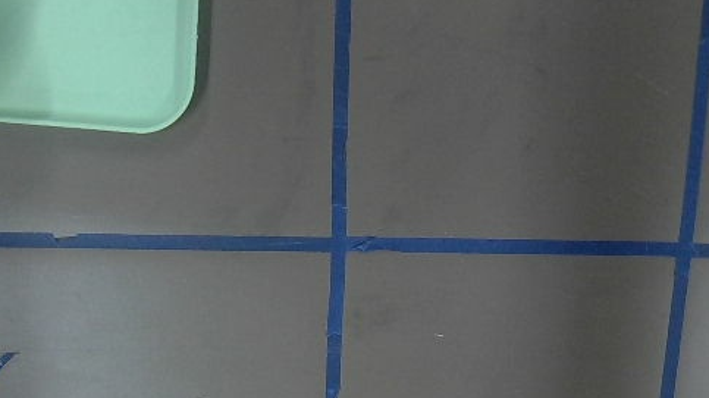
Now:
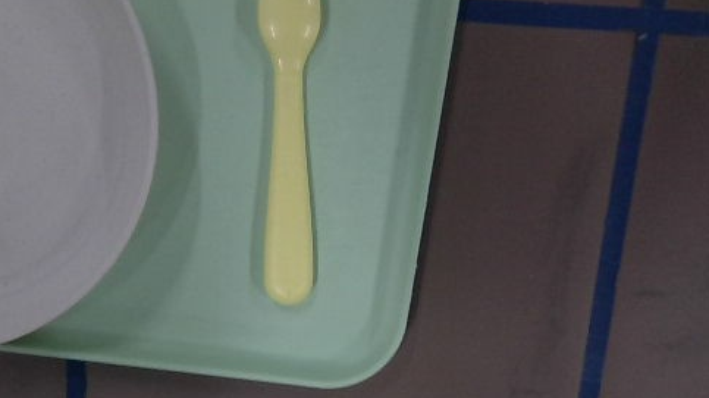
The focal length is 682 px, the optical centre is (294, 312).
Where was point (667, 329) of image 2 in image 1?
[390, 86]
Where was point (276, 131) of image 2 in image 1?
out of view
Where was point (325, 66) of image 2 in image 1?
out of view
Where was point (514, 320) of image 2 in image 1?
[279, 84]
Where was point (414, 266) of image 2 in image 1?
[197, 38]
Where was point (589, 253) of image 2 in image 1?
[327, 30]
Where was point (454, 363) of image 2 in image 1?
[239, 119]
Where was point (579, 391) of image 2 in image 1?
[332, 136]
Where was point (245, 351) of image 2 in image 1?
[85, 114]
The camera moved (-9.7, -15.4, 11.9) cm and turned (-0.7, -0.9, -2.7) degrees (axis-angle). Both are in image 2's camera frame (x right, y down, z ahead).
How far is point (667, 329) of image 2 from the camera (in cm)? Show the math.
Same point in image 1: (390, 86)
Lens distortion: small
With the camera's turn undone = (390, 86) rotated by (0.7, 0.9, 2.7) degrees = (412, 81)
Shift in x = 412 - 667 = -255 px
Pixels from centre = 412 - 294 = 118 px
Depth = (focal length * move right - pixels from centre * move ahead) / shift = (682 * (-9.7) - 118 * 11.9) / (-255) = (-6615.4 - 1404.2) / (-255) = -8019.6 / (-255) = 31.4 cm
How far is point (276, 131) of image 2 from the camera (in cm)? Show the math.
Same point in image 1: out of view, so can't triangulate
Depth by eye: about 29.0 cm
